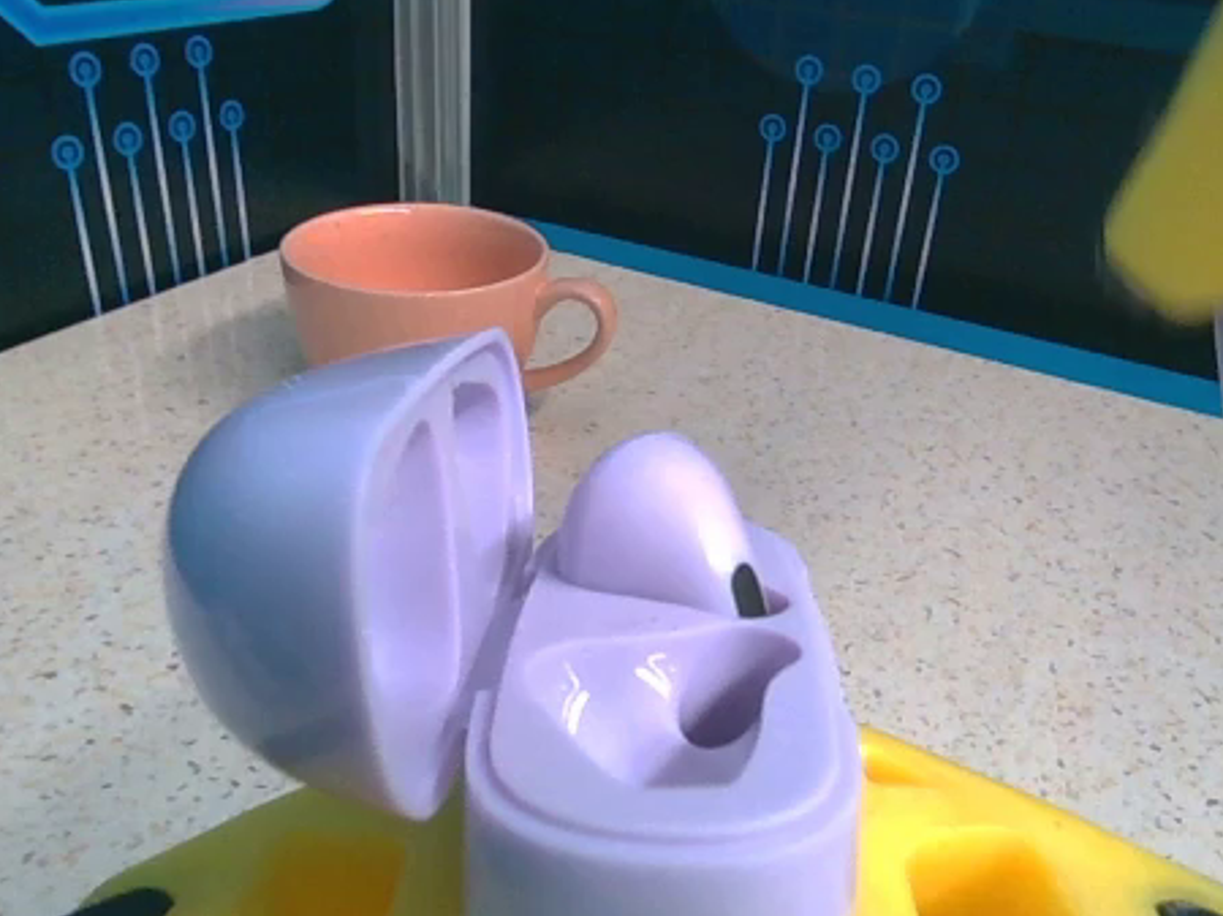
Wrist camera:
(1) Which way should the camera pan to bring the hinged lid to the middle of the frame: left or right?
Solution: left
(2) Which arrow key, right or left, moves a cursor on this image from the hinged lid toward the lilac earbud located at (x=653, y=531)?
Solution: right
